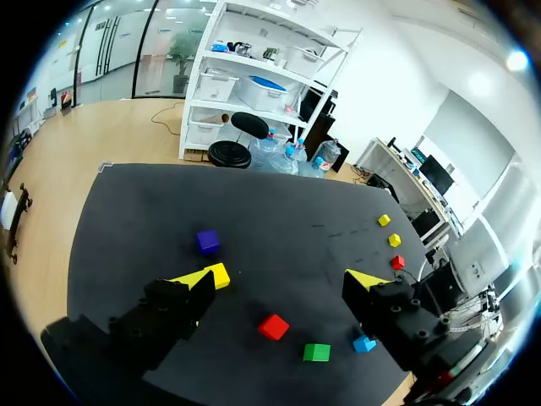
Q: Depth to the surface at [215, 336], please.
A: 7.5 in
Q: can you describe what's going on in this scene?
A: it's a fisheye view of a dark table with small colored cubes scattered on it and two black grippers with yellow tips reaching in. behind the table there's a white shelving unit with bins and some big plastic bottles near it. a desk with a monitor is off to the right, and there are glass doors at the back left.
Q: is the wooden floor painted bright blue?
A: no, the floor is a light tan wood color.
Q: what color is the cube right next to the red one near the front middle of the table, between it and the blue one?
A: green
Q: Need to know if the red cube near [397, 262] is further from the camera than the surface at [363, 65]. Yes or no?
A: No
